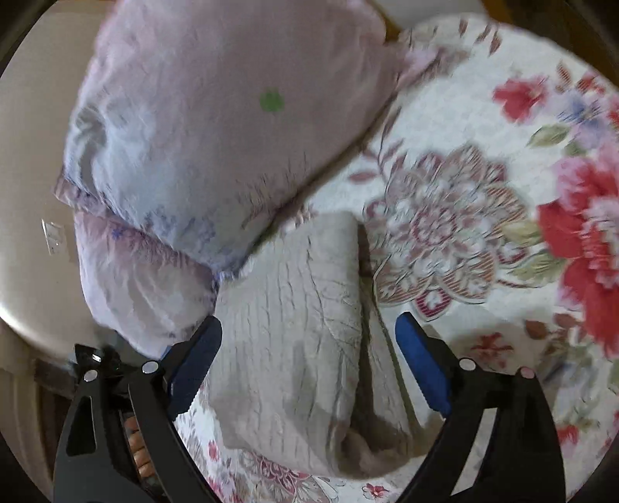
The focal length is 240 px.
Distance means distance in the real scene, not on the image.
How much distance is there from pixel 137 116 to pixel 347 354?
0.281 m

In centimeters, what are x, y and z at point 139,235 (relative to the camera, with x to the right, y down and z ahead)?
(-27.3, -3.1, 30.9)

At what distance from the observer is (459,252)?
0.119 metres

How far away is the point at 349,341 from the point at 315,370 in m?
0.029

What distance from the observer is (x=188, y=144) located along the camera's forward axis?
0.616 feet

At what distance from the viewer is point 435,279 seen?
0.127m

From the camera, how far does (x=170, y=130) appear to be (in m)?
0.175

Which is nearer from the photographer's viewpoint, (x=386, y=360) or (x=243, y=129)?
(x=386, y=360)

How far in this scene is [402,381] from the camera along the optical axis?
125 mm

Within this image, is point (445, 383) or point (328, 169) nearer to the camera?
point (445, 383)

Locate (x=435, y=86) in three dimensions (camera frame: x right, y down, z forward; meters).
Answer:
(0.113, -0.152, 0.152)

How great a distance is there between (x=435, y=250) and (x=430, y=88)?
0.153 meters

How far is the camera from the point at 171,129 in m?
0.174

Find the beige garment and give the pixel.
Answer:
(297, 328)

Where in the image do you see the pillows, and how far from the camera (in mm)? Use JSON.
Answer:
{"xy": [217, 127], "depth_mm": 180}

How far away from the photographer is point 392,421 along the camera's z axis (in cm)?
11.2

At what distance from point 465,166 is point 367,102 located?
0.359 feet

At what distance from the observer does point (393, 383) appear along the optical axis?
12.5 cm

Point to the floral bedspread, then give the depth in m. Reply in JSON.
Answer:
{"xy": [464, 127], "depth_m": 0.125}

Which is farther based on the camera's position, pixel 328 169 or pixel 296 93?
pixel 328 169
